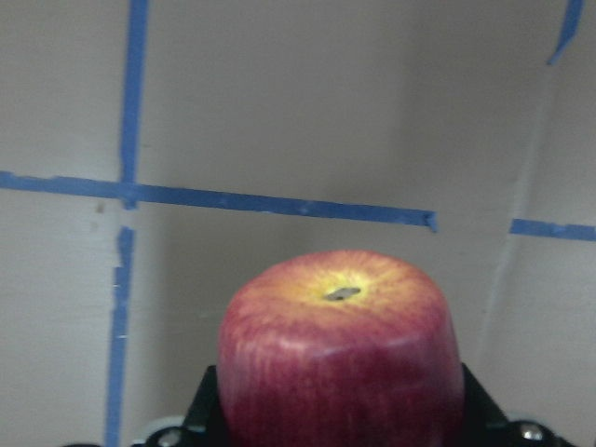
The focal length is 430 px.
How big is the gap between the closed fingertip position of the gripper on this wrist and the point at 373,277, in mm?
41

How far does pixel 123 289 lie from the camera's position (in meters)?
0.26

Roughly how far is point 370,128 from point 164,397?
0.22 metres

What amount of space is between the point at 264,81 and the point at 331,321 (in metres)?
0.16

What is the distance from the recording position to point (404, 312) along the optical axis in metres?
0.15

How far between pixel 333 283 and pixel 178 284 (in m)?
0.14

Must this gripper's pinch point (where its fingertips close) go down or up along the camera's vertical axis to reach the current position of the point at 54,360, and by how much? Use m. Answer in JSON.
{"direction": "down", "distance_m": 0.028}

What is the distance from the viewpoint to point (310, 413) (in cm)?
12.7

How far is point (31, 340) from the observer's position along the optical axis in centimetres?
26.5

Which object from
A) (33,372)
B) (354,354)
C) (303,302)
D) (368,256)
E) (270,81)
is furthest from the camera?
(33,372)

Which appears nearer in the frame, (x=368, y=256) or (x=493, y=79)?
(x=368, y=256)

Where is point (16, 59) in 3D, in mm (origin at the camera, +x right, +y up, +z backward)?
(-152, 89, -229)

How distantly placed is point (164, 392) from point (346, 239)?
15.5cm

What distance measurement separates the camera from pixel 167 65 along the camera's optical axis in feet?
0.78

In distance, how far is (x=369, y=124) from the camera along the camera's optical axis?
25.5 centimetres

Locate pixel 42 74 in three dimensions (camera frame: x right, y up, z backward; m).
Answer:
(-0.139, 0.082, -0.232)

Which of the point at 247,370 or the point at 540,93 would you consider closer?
the point at 247,370

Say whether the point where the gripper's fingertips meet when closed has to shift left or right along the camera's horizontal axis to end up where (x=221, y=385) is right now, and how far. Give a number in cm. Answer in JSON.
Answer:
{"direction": "left", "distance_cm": 3.8}

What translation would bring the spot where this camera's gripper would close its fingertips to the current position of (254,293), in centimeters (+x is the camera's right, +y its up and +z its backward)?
(-3.0, 3.2, -0.2)

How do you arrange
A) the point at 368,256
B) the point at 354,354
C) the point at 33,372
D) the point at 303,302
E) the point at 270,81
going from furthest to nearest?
1. the point at 33,372
2. the point at 270,81
3. the point at 368,256
4. the point at 303,302
5. the point at 354,354

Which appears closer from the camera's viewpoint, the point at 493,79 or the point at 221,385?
the point at 221,385

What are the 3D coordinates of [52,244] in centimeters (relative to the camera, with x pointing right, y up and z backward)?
(-14.5, -1.1, -25.3)

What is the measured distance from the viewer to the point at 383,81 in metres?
0.25

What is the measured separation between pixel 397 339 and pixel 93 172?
19.6cm

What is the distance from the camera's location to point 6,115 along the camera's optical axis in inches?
9.25

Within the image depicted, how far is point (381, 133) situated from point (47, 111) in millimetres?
188

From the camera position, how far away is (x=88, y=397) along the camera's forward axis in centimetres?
27.7
